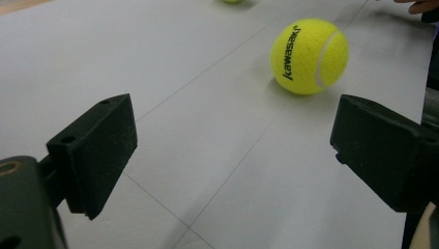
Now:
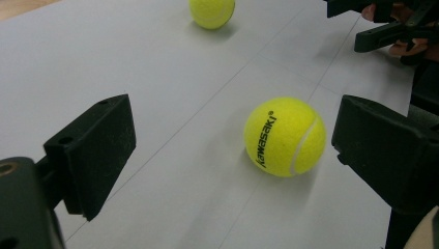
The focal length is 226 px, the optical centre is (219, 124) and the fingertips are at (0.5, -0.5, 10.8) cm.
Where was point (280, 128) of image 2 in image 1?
[305, 35]
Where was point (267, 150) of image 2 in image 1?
[294, 57]
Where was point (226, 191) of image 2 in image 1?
[253, 113]
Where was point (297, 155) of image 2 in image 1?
[322, 57]
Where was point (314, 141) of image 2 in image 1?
[337, 45]
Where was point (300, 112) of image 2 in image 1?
[323, 23]
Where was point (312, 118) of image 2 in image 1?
[334, 28]
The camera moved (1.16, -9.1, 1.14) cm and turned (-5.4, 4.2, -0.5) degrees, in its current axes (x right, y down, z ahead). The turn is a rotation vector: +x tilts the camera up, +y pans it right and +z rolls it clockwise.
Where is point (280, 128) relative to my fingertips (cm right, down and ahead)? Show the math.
In image 1: (305, 35)
Lens distortion: small
With the camera's turn undone = (305, 35) rotated by (5.4, -4.2, 0.5) degrees = (291, 13)
Disparity in y = 13 − 128 = -115 px
Pixels from centre = 13 − 124 = -111 px
Depth = (focal length × move down − pixels from centre × move ahead) / disparity = (226 × (-9.1) − (-111) × 1.14) / (-115) = (-2056.6 − (-126.54)) / (-115) = -1930.06 / (-115) = 16.8 cm
Right of the camera = (x − centre x) × depth / focal length = (280 − 219) × 16.8 / 226 = 4.5 cm
Down from the camera = (y − centre y) × depth / focal length = (128 − 124) × 16.8 / 226 = 0.3 cm
Offset = (right, down, depth) − fingertips = (4.5, 0.3, 16.8) − (0.5, -0.5, 10.8) = (4.0, 0.8, 6.0) cm
Is that point where the fingertips would close? no
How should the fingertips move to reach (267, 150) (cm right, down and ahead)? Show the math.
In image 1: (294, 57)
Lens distortion: small
With the camera's turn undone = (294, 57) rotated by (5.4, -4.2, 0.5) degrees = (279, 35)
Disparity in y = 35 − 150 = -115 px
Pixels from centre = 35 − 124 = -89 px
Depth = (focal length × move down − pixels from centre × move ahead) / disparity = (226 × (-9.1) − (-89) × 1.14) / (-115) = (-2056.6 − (-101.46)) / (-115) = -1955.14 / (-115) = 17.0 cm
Right of the camera = (x − centre x) × depth / focal length = (267 − 219) × 17.0 / 226 = 3.6 cm
Down from the camera = (y − centre y) × depth / focal length = (150 − 124) × 17.0 / 226 = 2.0 cm
Offset = (right, down, depth) − fingertips = (3.6, 2.0, 17.0) − (0.5, -0.5, 10.8) = (3.1, 2.5, 6.2) cm
Is that point where the fingertips would close? no
